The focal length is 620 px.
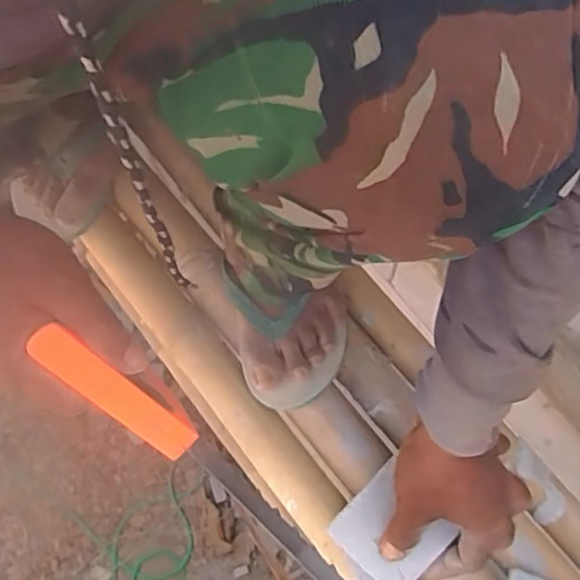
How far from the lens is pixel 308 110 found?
205 millimetres

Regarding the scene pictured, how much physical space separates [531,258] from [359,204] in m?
0.142

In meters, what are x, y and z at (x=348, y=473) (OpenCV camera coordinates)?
(0.059, 0.183, 0.603)

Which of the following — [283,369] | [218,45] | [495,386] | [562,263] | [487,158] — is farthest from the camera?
[283,369]

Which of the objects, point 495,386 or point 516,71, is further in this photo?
point 495,386

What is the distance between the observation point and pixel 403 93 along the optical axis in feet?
0.606

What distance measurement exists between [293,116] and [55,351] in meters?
0.207

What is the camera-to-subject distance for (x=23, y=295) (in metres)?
0.338

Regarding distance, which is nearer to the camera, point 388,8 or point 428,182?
point 388,8

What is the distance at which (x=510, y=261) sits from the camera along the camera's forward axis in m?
0.344

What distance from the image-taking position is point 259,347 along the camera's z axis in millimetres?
610

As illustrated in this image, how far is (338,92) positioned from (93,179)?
0.537 m

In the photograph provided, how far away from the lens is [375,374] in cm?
63.6

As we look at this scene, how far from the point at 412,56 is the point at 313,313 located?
44.5 cm

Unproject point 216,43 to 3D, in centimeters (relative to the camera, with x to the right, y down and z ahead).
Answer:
(-2.7, -9.0, 23.2)

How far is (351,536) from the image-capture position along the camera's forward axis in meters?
0.515

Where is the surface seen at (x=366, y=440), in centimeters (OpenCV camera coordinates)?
(7.7, 15.1, 61.1)

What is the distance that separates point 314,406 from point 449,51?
47.7 cm

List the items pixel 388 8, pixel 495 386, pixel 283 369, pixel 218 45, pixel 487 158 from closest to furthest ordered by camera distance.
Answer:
1. pixel 388 8
2. pixel 487 158
3. pixel 218 45
4. pixel 495 386
5. pixel 283 369

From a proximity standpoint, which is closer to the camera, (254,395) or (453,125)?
(453,125)

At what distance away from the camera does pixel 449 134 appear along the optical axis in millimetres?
193

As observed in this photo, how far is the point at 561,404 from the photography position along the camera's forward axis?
846 millimetres

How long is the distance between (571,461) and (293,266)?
66.2 cm
